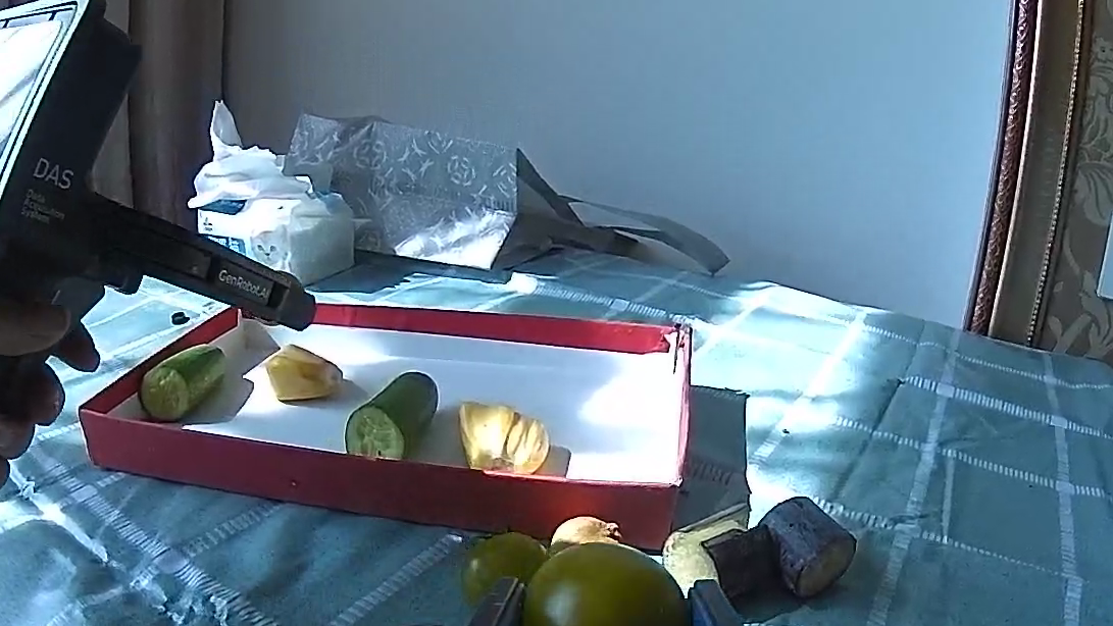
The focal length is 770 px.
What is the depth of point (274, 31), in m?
1.104
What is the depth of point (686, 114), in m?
0.867
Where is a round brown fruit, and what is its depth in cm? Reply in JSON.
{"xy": [501, 556], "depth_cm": 27.3}
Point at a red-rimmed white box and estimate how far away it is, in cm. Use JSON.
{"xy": [609, 390], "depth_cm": 46.5}
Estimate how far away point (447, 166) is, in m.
0.684
